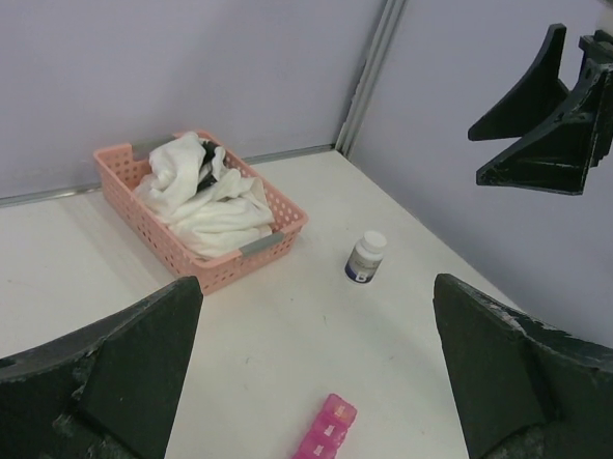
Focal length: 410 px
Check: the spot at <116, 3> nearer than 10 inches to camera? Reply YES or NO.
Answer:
NO
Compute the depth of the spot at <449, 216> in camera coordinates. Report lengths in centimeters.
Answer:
It's 88.3 centimeters away.
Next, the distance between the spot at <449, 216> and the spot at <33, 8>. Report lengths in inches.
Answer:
Straight line: 31.1 inches.
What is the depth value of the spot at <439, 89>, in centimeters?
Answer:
Estimated at 82.6 centimeters.
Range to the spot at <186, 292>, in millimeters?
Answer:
Its depth is about 133 millimeters.
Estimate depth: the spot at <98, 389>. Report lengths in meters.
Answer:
It's about 0.081 meters away.
